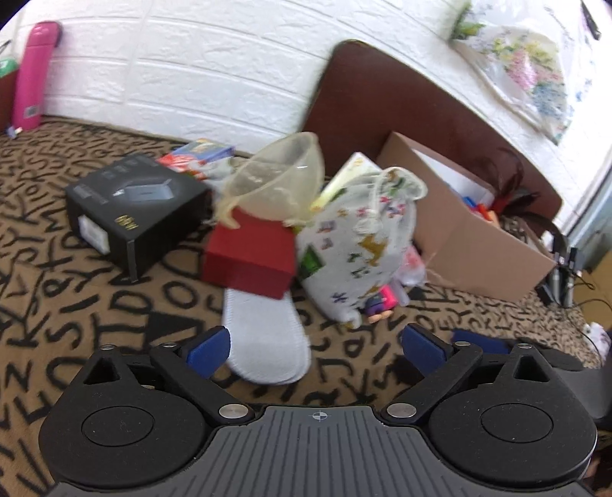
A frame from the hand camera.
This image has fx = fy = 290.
Range to the spot at pixel column 133, row 349 in cm?
15.5 cm.
checking depth order, the spot at pixel column 492, row 230 or the spot at pixel column 347, row 301 nearer the camera?
The spot at pixel column 347, row 301.
I'm trying to figure out if the spot at pixel column 407, row 264 or the spot at pixel column 492, row 106 is closer to the camera. Which?
The spot at pixel column 407, row 264.
Determine whether the spot at pixel column 381, row 285 is positioned at a distance of less than 11 cm from the camera.
Nope.
dist the spot at pixel column 107, row 341 to the spot at pixel column 381, row 285 in cm?
21.2 cm.
How far from the camera would you say the spot at pixel column 107, row 341 is in cm?
14.7 cm.
